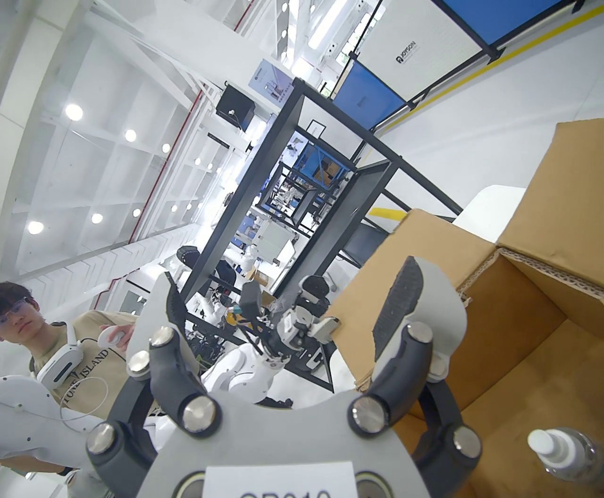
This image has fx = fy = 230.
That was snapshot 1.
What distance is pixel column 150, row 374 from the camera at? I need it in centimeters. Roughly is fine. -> about 7 cm
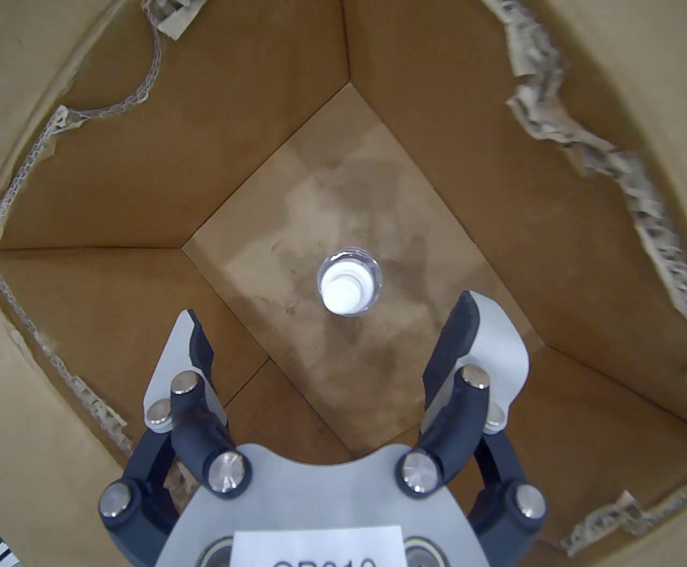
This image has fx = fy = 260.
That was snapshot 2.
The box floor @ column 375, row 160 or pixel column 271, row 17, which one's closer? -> pixel column 271, row 17
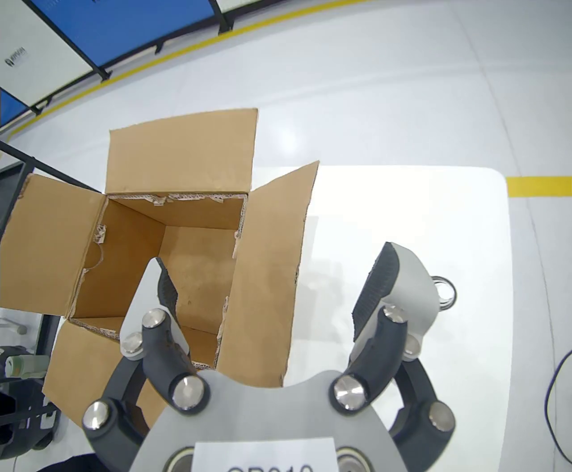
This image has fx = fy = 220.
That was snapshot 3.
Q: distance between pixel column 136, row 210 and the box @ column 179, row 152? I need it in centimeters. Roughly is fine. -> about 20 cm
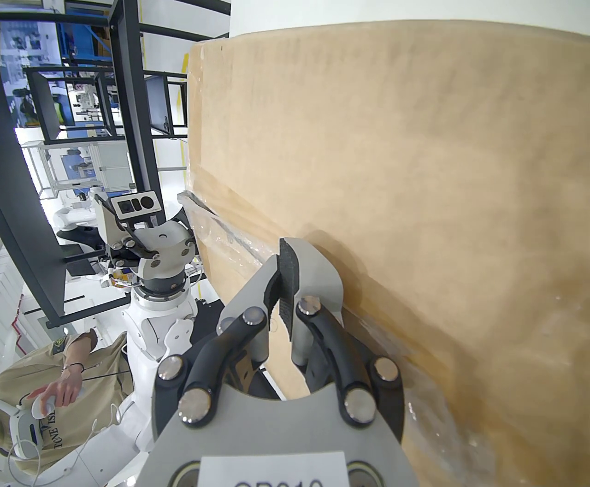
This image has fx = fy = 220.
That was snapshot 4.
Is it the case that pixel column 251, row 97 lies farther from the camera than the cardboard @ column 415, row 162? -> yes
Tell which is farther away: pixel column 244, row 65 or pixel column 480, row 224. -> pixel column 244, row 65
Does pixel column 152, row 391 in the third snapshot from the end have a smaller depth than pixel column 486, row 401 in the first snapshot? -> yes
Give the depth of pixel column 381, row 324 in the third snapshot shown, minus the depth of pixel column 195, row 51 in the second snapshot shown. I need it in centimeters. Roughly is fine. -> -4 cm
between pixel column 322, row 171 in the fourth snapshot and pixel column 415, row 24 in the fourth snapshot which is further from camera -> pixel column 322, row 171 in the fourth snapshot
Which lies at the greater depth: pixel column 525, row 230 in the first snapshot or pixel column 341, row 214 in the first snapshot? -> pixel column 341, row 214 in the first snapshot
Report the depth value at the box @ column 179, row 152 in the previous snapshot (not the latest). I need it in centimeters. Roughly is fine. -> about 34 cm
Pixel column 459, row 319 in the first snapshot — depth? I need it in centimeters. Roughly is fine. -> about 8 cm
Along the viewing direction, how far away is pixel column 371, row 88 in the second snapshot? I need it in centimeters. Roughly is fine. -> about 20 cm
